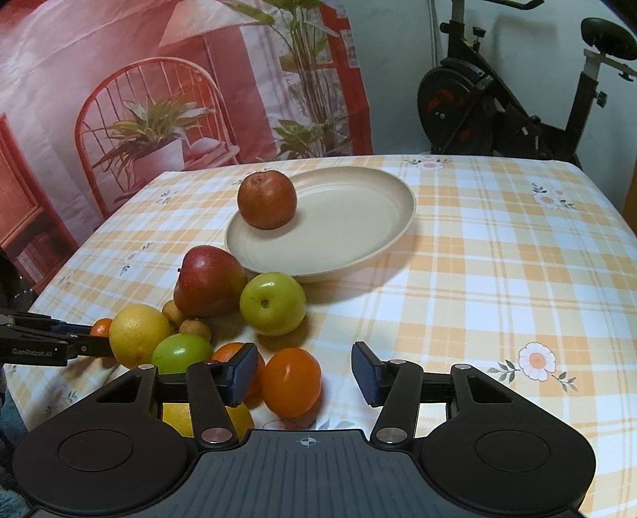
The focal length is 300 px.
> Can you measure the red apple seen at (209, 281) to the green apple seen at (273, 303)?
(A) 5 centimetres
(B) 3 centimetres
A
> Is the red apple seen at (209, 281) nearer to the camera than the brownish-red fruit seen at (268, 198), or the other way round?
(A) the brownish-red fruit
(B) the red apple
B
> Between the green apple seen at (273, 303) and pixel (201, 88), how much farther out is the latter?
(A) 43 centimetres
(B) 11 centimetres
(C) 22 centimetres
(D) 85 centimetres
A
